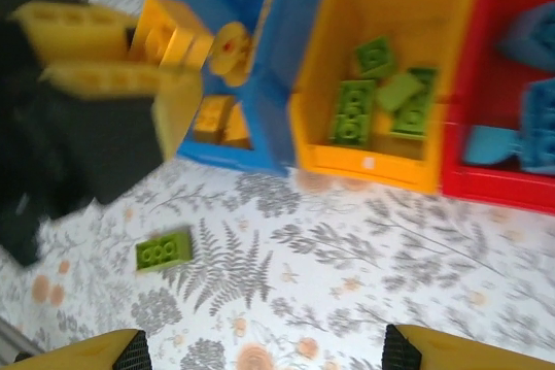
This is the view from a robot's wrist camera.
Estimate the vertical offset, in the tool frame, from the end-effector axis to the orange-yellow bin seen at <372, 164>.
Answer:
Down by 0.046 meters
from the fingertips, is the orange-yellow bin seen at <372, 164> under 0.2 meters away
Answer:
No
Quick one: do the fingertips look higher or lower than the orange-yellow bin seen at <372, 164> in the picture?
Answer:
Lower
